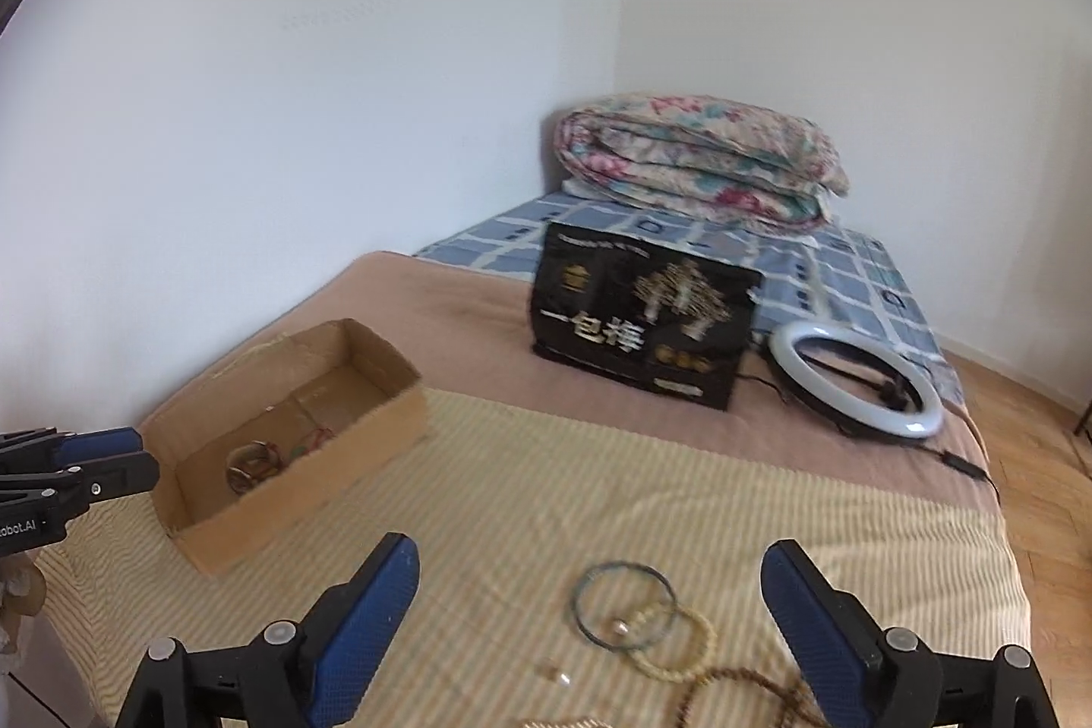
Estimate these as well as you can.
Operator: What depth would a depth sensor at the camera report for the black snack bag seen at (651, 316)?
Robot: About 465 mm
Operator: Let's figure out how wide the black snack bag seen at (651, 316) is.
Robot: About 146 mm
